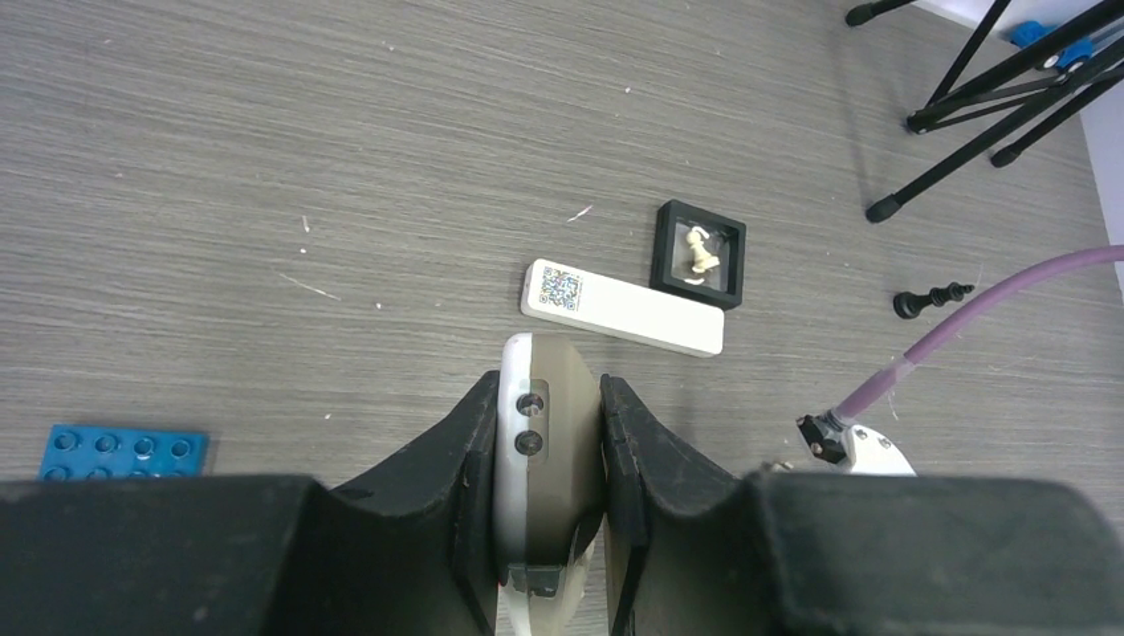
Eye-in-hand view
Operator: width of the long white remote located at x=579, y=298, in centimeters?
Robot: 4 cm.
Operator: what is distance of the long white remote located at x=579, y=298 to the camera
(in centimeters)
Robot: 38 cm.
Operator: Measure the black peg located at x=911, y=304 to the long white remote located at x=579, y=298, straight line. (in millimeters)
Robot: 328 mm.
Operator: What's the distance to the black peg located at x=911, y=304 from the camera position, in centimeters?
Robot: 51 cm.
